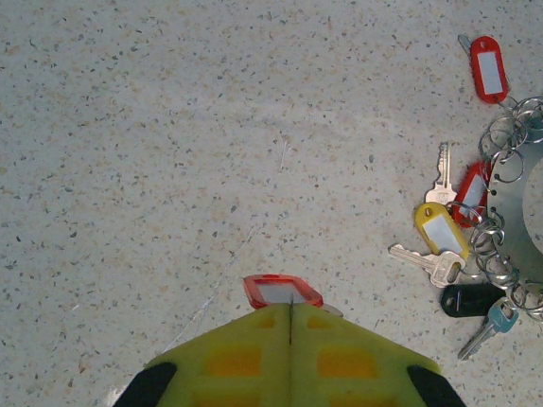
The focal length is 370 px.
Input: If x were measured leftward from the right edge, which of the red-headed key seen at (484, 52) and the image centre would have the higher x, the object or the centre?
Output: the centre
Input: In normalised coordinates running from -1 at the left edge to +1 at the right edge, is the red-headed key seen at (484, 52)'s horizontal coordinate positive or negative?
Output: positive
